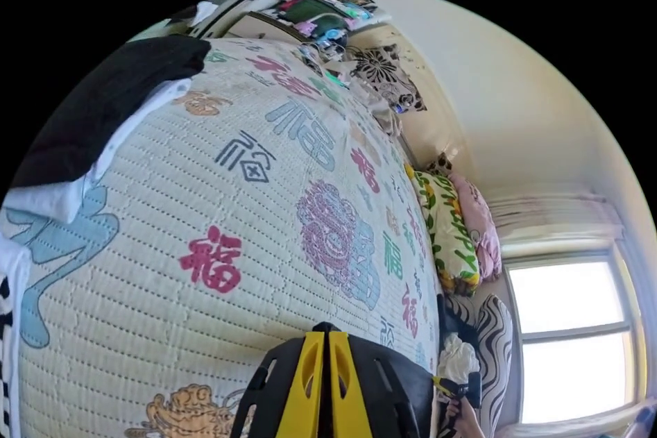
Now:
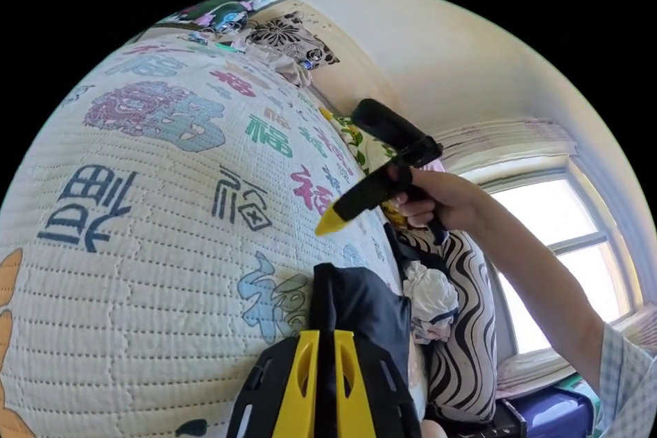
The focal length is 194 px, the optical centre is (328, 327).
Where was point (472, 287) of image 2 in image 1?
[493, 364]
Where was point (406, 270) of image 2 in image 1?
[445, 340]
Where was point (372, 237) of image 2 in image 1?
[430, 323]
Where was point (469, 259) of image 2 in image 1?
[498, 338]
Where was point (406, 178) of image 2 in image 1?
moved
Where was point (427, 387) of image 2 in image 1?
[436, 434]
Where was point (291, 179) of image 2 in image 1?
[402, 305]
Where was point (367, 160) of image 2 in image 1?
[435, 225]
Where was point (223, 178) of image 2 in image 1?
[382, 328]
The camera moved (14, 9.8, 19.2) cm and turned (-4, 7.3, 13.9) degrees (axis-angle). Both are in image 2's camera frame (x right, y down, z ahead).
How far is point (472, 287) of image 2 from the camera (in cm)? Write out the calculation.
Match in image 1: (493, 364)
Lens distortion: too large to triangulate
Estimated depth ≈ 66.8 cm
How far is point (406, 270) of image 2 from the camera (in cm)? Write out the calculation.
Match in image 1: (445, 340)
Lens distortion: too large to triangulate
Estimated depth ≈ 66.7 cm
